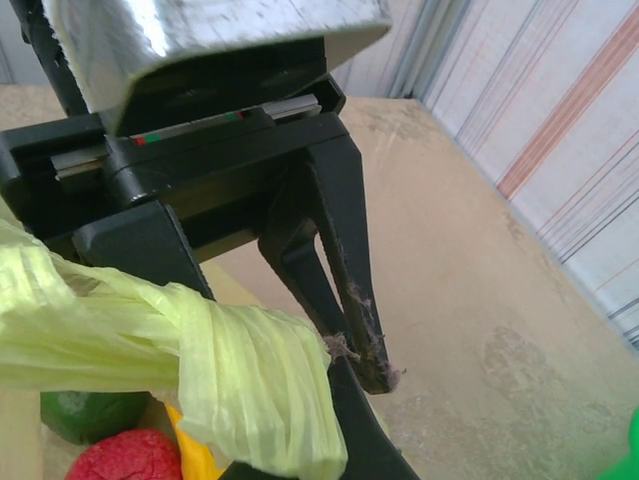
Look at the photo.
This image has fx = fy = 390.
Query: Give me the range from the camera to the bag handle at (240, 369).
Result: 6.4 centimeters
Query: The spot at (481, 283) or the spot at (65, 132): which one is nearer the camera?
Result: the spot at (65, 132)
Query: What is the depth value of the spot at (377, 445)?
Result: 6.3 centimeters
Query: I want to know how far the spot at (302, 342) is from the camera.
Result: 7.3 centimeters
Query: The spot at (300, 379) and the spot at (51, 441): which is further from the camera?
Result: the spot at (51, 441)
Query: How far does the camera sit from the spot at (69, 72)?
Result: 12.3 centimeters
